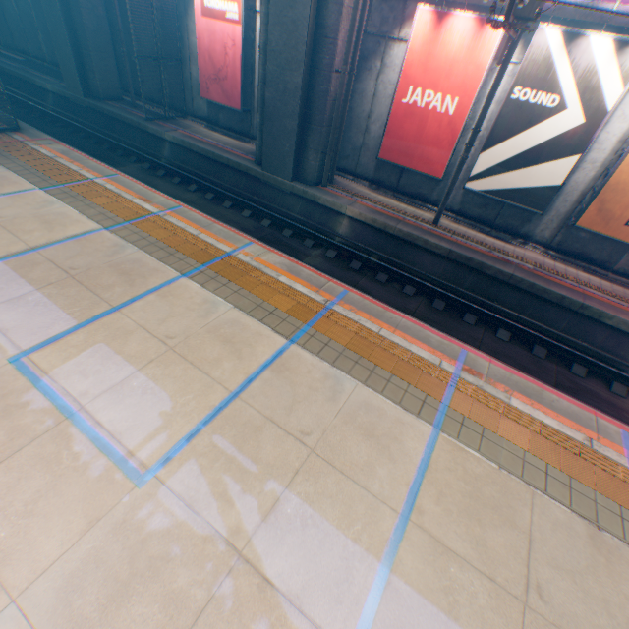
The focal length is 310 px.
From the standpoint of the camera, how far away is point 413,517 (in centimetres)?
414

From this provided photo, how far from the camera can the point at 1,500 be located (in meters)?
3.58

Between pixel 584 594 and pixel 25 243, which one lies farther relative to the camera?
pixel 25 243

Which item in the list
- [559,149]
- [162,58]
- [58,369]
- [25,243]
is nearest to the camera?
[58,369]

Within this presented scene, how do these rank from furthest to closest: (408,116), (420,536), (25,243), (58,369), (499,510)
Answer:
(408,116) > (25,243) > (58,369) > (499,510) > (420,536)

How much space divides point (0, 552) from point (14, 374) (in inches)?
97.5

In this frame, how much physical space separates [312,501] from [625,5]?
45.2ft

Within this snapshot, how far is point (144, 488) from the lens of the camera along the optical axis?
3.89 m

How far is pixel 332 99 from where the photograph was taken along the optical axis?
11.0 metres

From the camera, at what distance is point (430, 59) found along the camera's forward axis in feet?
32.8

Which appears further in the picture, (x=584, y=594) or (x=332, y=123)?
(x=332, y=123)

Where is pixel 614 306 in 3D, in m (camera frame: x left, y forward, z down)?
(-8.94, 9.37, -0.25)

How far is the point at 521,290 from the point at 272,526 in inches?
393

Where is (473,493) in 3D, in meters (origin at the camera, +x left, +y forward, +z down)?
(-2.27, 4.50, 2.57)

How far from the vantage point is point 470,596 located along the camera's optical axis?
3621mm

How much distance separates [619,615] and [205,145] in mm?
17750

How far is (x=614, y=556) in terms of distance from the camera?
418cm

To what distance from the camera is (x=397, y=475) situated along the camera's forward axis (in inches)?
178

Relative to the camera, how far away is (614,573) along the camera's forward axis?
4031mm

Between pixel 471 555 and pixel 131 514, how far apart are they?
13.7 ft

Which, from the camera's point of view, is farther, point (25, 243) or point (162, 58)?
point (162, 58)

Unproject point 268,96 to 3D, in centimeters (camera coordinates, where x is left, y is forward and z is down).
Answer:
(165, 1135, -786)

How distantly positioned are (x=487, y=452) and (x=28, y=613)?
19.4 feet
